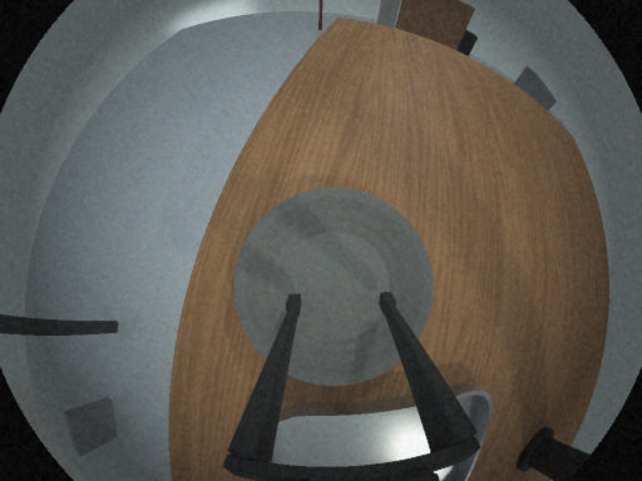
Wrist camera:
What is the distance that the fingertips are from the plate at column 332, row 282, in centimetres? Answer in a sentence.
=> Measured at the fingertips, my distance to the plate at column 332, row 282 is 1.9 cm.
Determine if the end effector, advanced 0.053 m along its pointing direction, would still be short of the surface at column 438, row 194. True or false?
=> True.
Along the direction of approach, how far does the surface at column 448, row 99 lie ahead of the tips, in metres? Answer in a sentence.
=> Measured along the approach axis, the fingertips are short of the surface at column 448, row 99 by 0.162 m.
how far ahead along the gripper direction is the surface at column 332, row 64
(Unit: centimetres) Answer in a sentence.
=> Depth-wise, along the approach, the surface at column 332, row 64 lies in front of the fingers by 18.0 cm.
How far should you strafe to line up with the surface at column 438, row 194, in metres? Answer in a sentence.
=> The left/right gap between the gripper fingers and the surface at column 438, row 194 measures 0.108 m right.
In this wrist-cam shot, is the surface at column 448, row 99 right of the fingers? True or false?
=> True.
